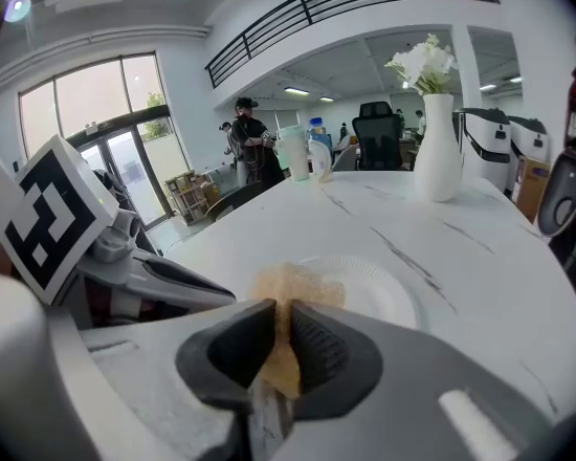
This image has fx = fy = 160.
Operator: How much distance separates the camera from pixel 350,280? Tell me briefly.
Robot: The depth is 16.7 cm.
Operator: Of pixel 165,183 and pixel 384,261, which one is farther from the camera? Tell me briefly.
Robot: That would be pixel 165,183.
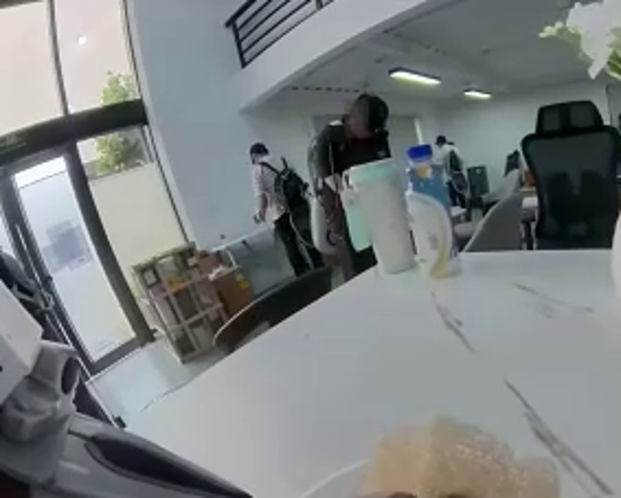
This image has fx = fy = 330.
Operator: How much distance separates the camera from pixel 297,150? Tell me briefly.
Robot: The depth is 503.2 cm.
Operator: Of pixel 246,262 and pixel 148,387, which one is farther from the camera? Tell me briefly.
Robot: That would be pixel 246,262.
